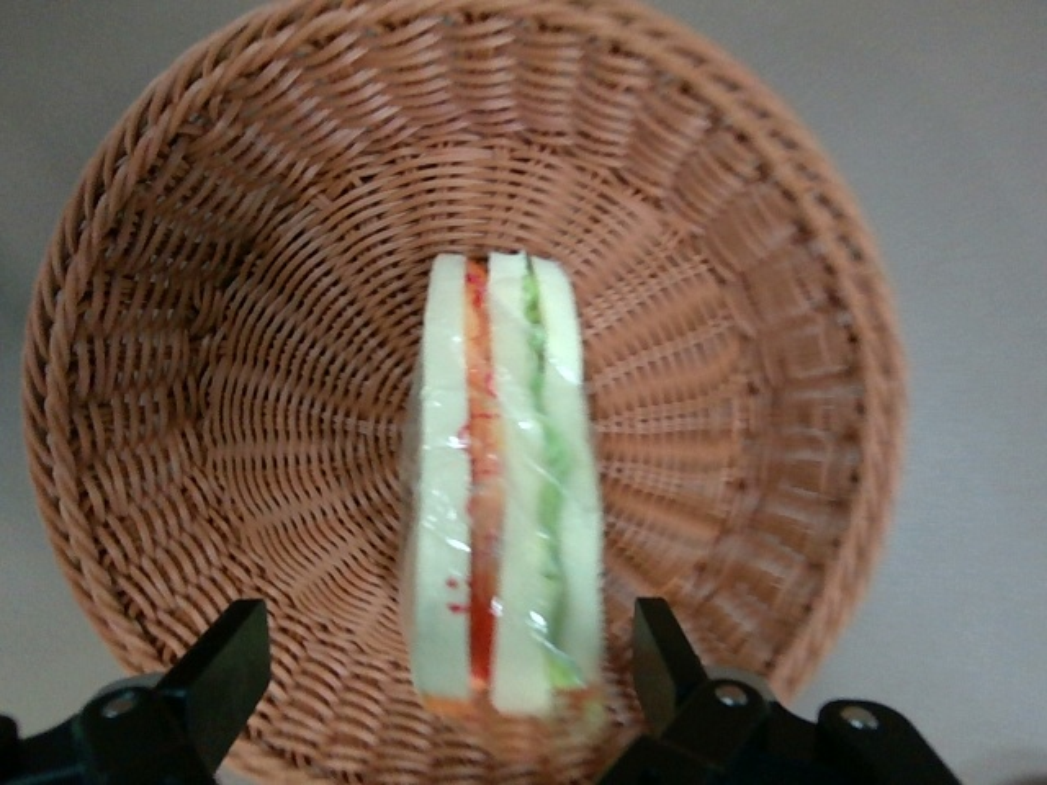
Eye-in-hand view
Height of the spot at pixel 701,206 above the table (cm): 2.3
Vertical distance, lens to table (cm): 25.6
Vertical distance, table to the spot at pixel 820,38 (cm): 0.0
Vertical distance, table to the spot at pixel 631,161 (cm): 1.8
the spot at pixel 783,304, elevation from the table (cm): 3.2
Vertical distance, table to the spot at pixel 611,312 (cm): 1.5
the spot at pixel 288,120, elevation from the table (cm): 3.3
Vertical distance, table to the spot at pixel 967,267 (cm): 0.0
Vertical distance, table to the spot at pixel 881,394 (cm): 5.2
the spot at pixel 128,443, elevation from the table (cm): 3.5
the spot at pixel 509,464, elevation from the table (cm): 9.4
